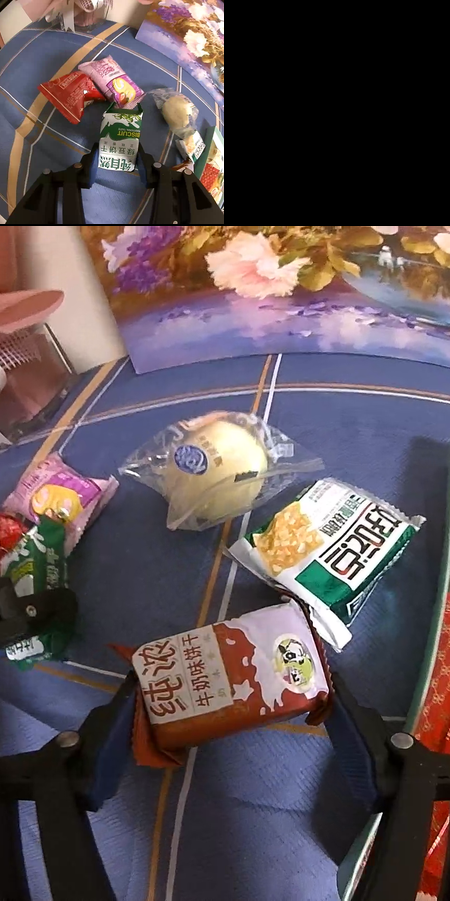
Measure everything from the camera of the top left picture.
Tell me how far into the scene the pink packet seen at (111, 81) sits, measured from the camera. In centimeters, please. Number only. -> 13.8
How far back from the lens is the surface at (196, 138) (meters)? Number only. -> 0.148
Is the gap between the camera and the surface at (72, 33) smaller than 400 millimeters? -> yes
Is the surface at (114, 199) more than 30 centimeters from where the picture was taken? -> no
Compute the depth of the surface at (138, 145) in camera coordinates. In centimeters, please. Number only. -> 9.9
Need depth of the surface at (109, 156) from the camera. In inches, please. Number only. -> 3.9
